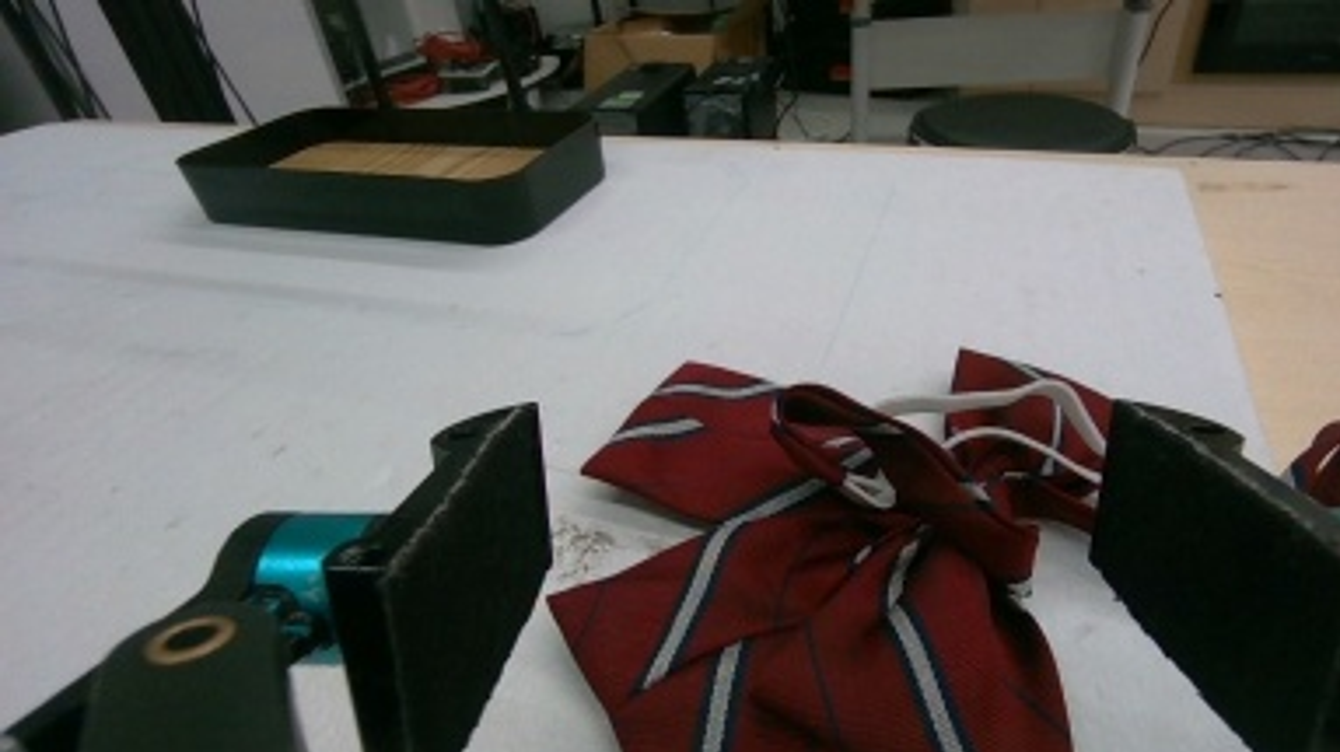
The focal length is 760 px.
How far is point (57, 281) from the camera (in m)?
0.338
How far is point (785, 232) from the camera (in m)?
0.328
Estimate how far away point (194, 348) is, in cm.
27.6
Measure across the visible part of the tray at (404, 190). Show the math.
Actual span ≈ 19.7 cm
Edges: (187, 176), (600, 176)
Span in the image = 600 - 187 = 413 px
